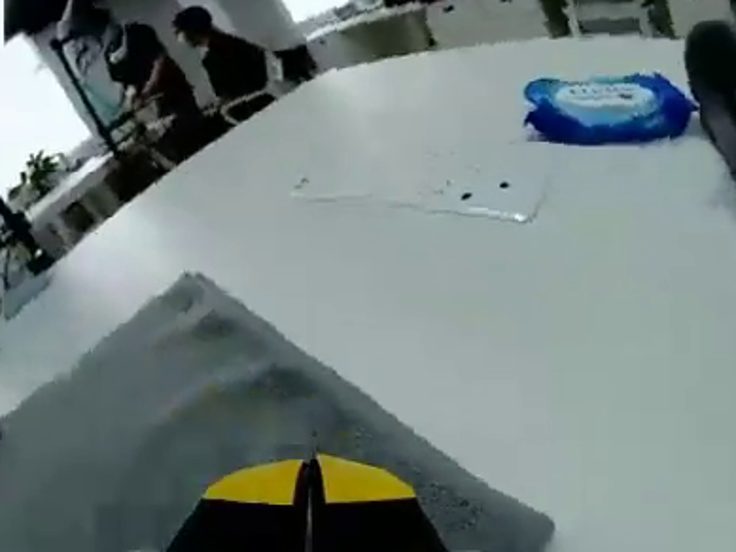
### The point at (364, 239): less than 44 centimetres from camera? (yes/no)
Yes

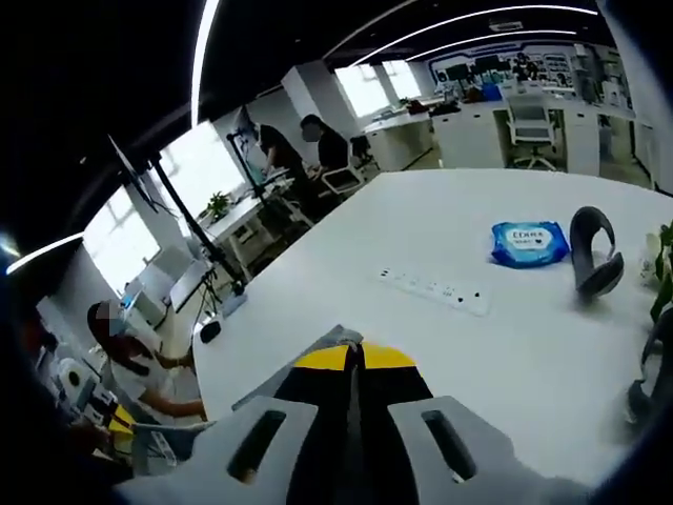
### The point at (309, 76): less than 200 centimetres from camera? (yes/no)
No

